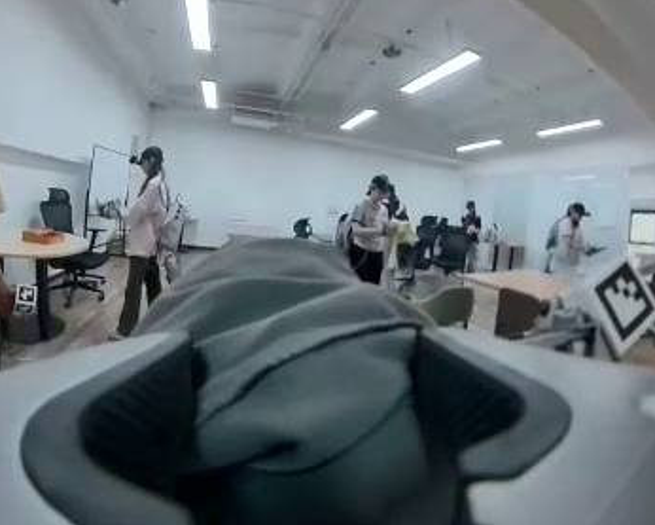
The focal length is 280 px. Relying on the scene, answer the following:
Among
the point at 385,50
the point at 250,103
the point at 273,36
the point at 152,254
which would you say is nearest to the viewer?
the point at 152,254

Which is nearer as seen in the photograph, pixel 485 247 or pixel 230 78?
pixel 230 78

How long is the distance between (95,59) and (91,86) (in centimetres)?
35.1

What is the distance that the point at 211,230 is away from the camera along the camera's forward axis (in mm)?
5503

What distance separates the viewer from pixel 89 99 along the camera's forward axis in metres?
2.496

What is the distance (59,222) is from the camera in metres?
2.344

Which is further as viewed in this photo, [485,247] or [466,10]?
[485,247]

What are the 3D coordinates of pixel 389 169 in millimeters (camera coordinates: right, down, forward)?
(1391, -2007, 6017)

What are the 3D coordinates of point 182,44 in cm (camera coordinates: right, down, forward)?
(-208.8, -303.7, 298.4)

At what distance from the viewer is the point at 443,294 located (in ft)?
6.263

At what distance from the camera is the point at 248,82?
4396mm

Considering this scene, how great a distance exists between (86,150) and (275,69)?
317.2 cm

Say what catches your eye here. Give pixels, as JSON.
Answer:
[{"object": "grey garment", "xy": [298, 353]}]

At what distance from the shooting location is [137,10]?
2057 mm

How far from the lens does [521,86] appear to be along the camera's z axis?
3821 millimetres

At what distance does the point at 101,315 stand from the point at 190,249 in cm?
343.8

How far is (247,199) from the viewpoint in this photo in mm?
5495

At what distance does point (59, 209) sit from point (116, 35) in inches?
91.32
